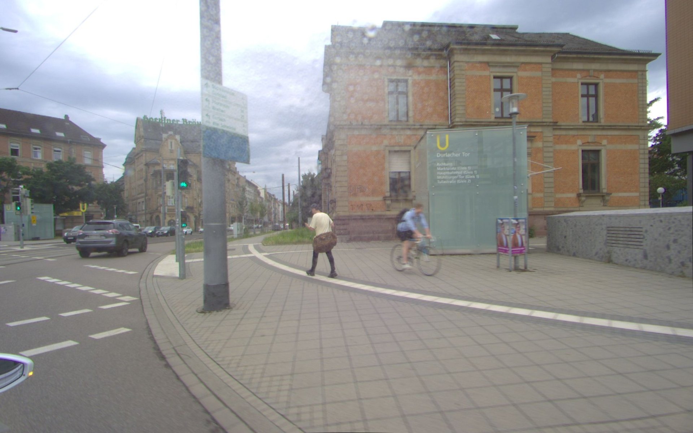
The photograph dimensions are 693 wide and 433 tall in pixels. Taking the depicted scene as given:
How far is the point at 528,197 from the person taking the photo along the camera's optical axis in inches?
476

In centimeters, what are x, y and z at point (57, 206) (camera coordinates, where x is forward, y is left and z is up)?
(5208, 4255, 227)

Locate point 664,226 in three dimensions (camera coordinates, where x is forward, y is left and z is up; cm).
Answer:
(767, -687, -8)

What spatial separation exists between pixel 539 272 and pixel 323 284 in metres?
5.13

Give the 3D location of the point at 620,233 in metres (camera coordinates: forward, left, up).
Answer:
(8.99, -6.94, -0.25)

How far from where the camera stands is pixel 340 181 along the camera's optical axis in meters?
20.7

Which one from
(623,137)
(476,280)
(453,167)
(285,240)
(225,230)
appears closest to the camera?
(225,230)

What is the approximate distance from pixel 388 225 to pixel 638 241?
13283 millimetres

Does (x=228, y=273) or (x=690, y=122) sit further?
(x=690, y=122)

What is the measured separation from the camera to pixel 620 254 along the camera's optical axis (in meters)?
8.96

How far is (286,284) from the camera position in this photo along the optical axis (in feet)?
26.2

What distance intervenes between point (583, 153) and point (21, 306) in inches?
1072

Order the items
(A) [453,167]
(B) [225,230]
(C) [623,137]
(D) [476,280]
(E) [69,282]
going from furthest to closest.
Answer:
1. (C) [623,137]
2. (A) [453,167]
3. (E) [69,282]
4. (D) [476,280]
5. (B) [225,230]

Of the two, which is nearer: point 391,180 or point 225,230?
point 225,230

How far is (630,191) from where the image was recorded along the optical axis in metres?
22.5

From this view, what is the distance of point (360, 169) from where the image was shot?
20.8 meters

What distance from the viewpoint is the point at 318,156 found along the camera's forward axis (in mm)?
53276

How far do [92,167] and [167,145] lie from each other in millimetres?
17025

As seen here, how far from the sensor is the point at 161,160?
76162mm

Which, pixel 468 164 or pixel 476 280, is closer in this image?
pixel 476 280

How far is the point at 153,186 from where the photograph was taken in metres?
76.0

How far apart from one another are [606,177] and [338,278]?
21.9 metres

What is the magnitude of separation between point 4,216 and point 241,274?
195 ft
